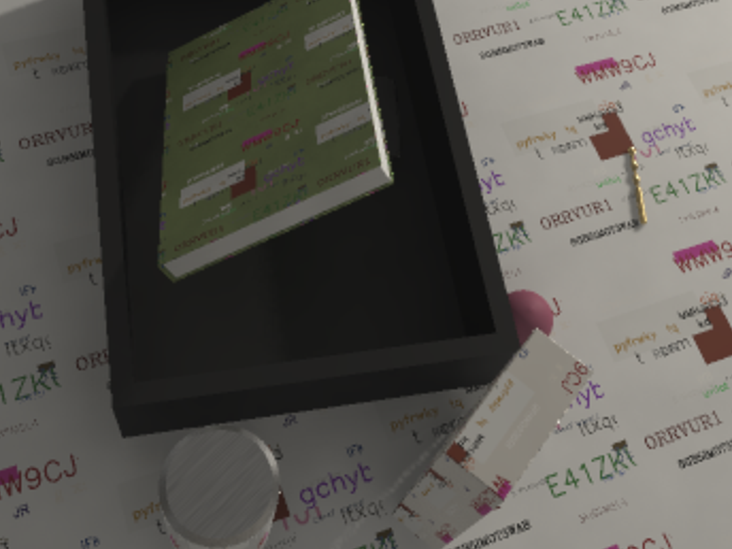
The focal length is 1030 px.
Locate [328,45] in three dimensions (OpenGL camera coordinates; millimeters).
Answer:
(-26, 158, -697)

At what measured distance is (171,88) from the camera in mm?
760

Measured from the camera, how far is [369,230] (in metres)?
0.774

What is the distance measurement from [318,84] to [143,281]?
192mm

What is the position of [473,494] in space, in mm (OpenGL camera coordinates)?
(57, -115, -552)

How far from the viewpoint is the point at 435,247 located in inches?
30.52

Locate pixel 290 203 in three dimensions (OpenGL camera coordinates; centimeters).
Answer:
(-4.5, 4.3, -61.7)

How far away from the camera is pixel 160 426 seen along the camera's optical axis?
687 millimetres

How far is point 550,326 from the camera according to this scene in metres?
0.730

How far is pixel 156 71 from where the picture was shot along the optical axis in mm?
803

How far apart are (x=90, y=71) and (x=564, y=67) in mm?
392

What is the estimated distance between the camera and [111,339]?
64.4cm

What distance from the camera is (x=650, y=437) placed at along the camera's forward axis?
2.439 feet

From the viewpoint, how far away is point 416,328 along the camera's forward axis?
749mm
